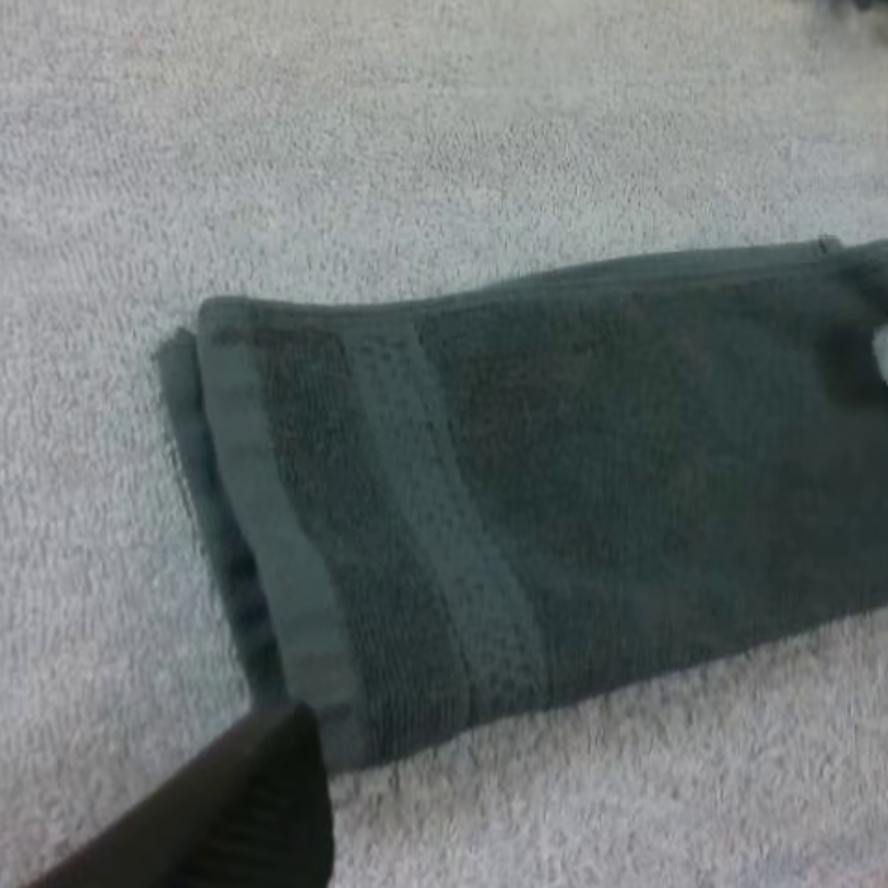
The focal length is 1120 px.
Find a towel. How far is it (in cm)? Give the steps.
Pixel: (542, 491)
Endpoints: (539, 275), (663, 672)
Size in the image = √((663 - 539)² + (672 - 275)²) = 416 px
Real size ≈ 14.2 cm
Depth = focal length · real size / size in the image = 1120 · 14.2 / 416 = 38.2 cm
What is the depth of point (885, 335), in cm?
42.5
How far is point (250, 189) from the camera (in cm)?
35.5
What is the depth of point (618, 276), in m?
0.404
